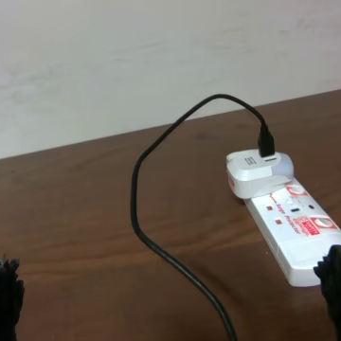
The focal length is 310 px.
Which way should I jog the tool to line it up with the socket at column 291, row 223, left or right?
right

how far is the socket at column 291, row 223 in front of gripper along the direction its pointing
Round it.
0.18 m

